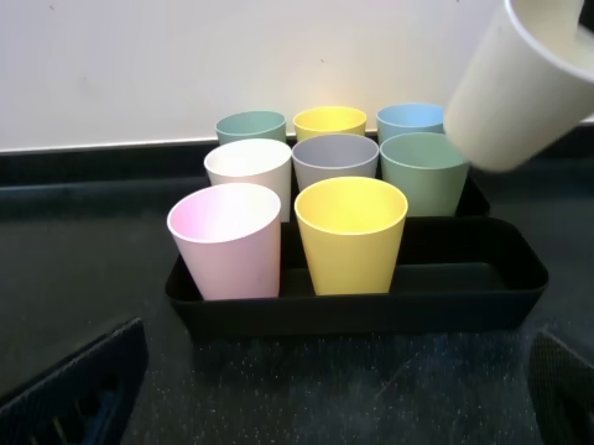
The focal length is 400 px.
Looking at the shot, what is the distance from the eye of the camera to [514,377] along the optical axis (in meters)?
0.245

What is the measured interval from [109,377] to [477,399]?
22.0cm

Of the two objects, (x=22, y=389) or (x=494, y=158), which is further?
(x=494, y=158)

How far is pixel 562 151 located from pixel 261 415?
17.74 inches

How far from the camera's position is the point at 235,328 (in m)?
0.282

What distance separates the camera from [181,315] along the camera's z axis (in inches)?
10.90

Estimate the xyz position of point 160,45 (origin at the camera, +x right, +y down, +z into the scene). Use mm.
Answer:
(-148, -193, 440)

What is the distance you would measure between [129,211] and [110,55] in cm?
17.4

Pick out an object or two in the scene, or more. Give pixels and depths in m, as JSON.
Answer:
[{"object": "cream cup", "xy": [542, 80], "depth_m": 0.170}, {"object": "tray", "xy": [354, 303], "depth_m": 0.261}]

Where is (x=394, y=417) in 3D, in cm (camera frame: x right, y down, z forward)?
(5.7, 11.5, 23.2)

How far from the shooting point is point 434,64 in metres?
0.431

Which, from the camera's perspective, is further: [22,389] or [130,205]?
[130,205]

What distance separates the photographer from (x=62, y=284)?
365mm

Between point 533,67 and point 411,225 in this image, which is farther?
point 411,225

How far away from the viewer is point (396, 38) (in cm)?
42.0

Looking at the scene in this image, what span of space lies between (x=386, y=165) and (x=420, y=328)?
13.1cm

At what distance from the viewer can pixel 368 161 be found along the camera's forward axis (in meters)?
0.323

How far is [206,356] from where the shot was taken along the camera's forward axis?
28.3 cm
